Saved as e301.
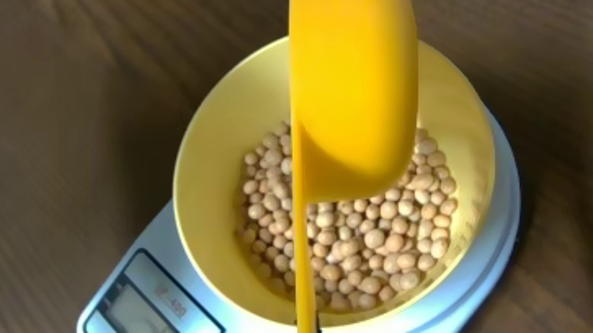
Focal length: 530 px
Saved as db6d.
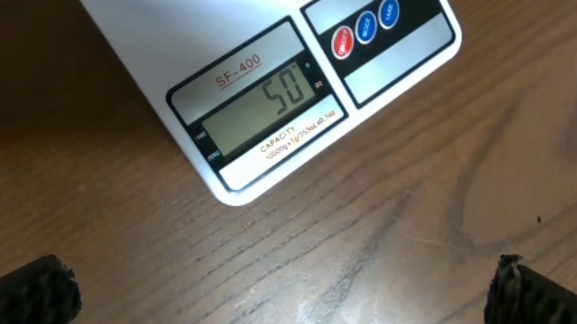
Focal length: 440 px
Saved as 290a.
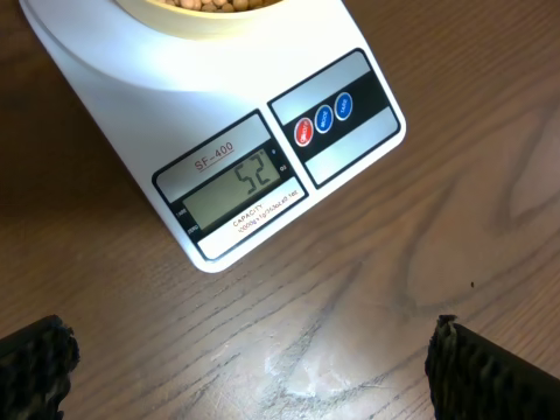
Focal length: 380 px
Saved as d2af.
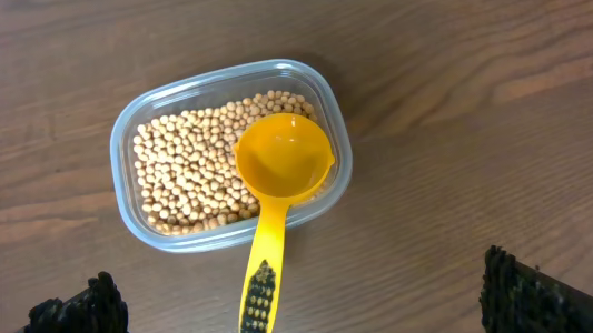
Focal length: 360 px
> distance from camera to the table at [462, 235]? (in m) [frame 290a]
0.257 m
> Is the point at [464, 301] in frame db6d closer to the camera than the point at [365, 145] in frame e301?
no
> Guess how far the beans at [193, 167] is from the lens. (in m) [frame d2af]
0.269 m
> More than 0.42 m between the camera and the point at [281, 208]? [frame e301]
no
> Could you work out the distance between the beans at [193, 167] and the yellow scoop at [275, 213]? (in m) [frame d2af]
0.080 m
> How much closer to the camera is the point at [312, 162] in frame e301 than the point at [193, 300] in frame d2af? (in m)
0.170 m
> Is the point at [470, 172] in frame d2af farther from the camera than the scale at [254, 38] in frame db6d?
yes
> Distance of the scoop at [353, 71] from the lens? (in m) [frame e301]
0.119 m
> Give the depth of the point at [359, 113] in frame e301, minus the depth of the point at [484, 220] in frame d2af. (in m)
-0.188 m
